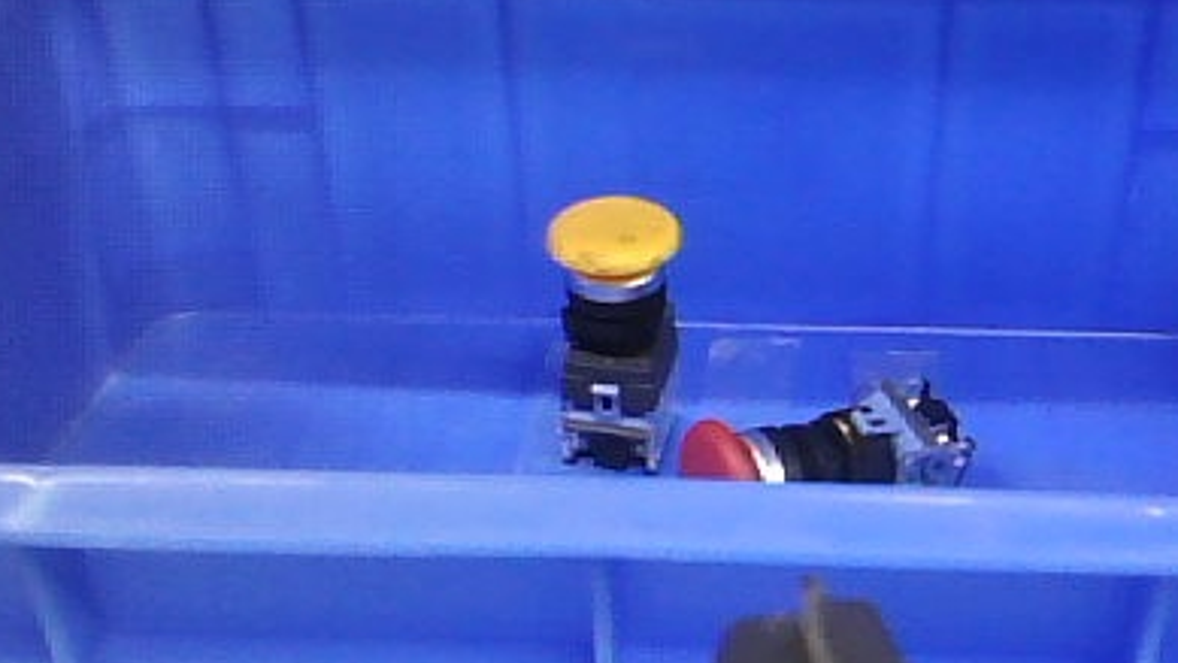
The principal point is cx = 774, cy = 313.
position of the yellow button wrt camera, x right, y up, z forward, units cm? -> (-4.6, 2.1, 42.6)
